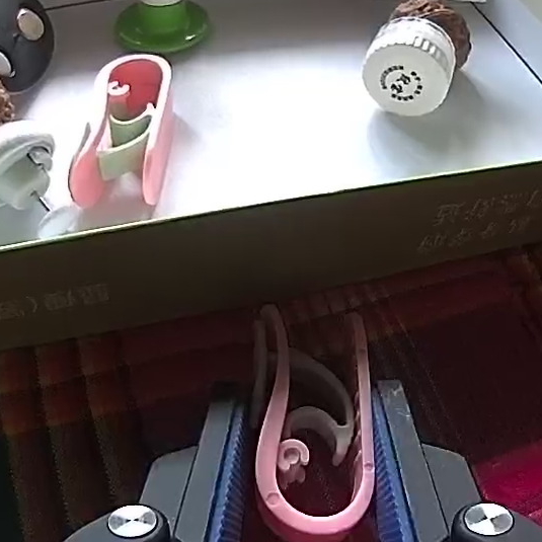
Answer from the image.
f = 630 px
**Question:** Counting items across the picture from one side, which side, right or left, should you count from for the white cap @ 408,67 to be counted after the pink clip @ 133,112?
**Answer:** left

**Question:** Pulling a string tight with the white cap @ 408,67 as the anchor and the pink clip as the far end, which way does it stretch in the image, left or right?
**Answer:** left

